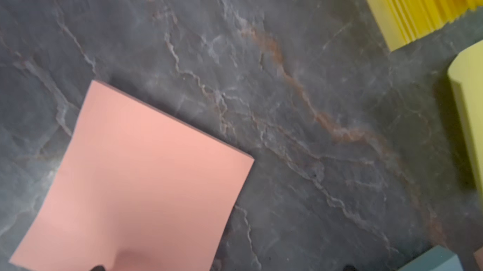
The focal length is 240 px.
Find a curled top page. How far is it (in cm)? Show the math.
Location: (141, 198)
Edges: (57, 173), (220, 238)
Size in pixels = sqrt((220 - 57)^2 + (238 - 173)^2) = 175 px
True size: about 8.1 cm
Depth = focal length * true size / size in pixels = 240 * 8.1 / 175 = 11.1 cm
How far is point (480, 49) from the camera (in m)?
0.137
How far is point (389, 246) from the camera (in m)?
0.135
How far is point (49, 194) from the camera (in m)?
0.106
